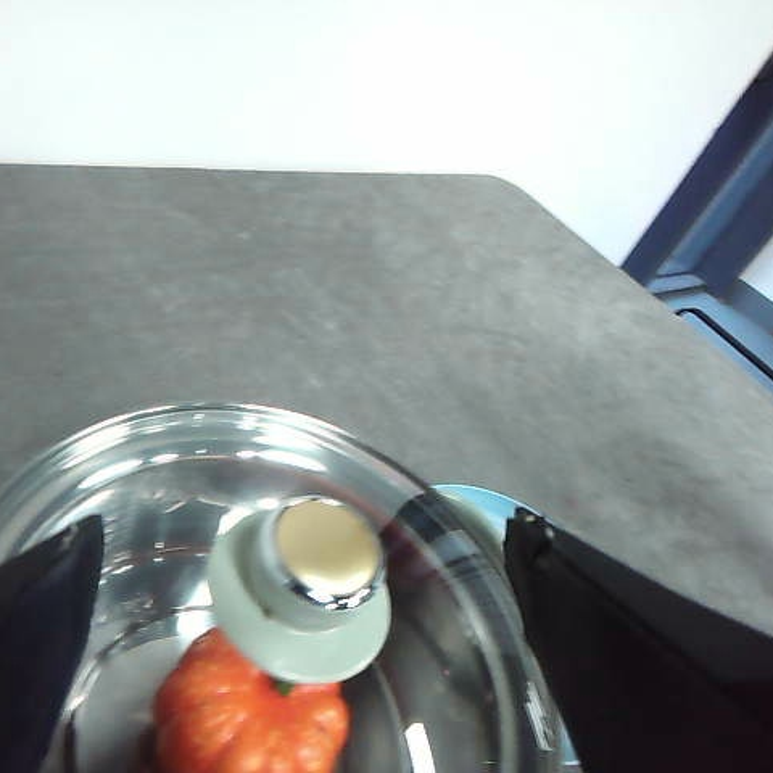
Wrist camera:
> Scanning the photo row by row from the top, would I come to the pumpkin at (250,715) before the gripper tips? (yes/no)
No
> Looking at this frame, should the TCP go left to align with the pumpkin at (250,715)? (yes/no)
Yes
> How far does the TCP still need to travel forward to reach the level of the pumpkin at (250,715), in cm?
Approx. 10.0 cm
